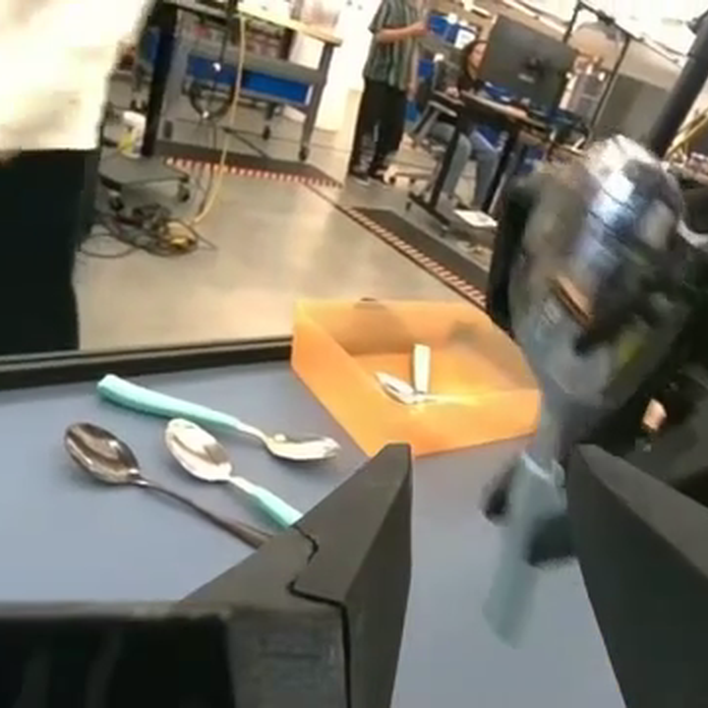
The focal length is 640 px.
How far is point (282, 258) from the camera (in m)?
3.238
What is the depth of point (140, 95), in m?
3.756
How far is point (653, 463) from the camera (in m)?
0.155
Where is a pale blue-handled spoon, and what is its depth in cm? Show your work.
Location: (126, 394)
Opposite edges: (99, 388), (331, 455)
Apparent size = √((331 − 99)² + (455 − 388)²) = 241 px
Physical size ≈ 18.8 cm
Depth = focal length × physical size ÷ apparent size = 640 × 18.8 ÷ 241 = 49.9 cm
